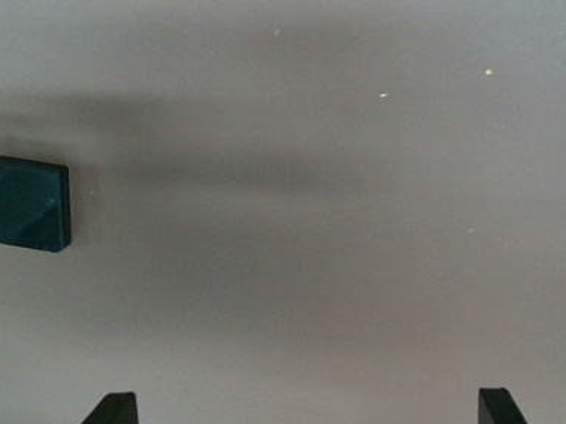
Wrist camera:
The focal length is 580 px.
Q1. Does the surface at (441, 417) lie beyond 40 cm of the camera? Answer yes or no.
A1. Yes.

Q2. what depth is the surface at (345, 145) at
Reply in plain English.
A2. The camera is separated from the surface at (345, 145) by 48.1 cm.

Q3. Measure how far the surface at (345, 145) and the surface at (72, 60) are from each other. Reply in plain English.
A3. The distance separating the surface at (345, 145) and the surface at (72, 60) is roughly 24.7 cm.

Q4. How far into the scene is the surface at (290, 190), counting from the camera? Reply in plain English.
A4. The surface at (290, 190) is at a depth of 50.7 cm.

Q5. In this picture, how far from the camera is the surface at (254, 303)? Reply in plain English.
A5. The surface at (254, 303) lies at roughly 55.8 cm from the camera.

